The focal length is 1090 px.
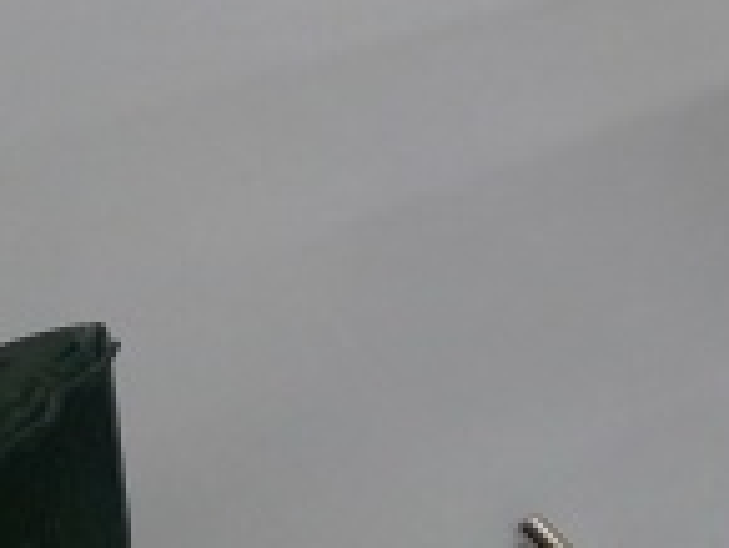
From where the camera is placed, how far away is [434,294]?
0.25 metres

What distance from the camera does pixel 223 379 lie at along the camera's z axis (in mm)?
229

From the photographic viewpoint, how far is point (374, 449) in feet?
0.70

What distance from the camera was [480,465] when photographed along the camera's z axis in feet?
0.69

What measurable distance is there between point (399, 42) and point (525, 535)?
0.582ft

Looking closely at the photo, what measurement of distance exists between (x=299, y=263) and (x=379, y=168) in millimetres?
42

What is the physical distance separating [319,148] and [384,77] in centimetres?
3.8

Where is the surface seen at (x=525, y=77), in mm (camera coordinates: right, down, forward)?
(47, -57, 314)

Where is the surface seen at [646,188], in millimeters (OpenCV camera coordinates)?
(73, -22, 277)

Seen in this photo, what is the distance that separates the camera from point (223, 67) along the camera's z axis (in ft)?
1.04

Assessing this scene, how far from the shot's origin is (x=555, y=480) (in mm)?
208

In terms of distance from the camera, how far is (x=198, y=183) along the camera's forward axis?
0.914 feet

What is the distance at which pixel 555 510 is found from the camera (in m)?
0.20

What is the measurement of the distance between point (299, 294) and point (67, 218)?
0.204ft

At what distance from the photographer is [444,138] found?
0.962 feet

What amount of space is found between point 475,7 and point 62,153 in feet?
0.45

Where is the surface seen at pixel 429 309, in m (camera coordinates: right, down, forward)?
(0.015, 0.008, 0.244)
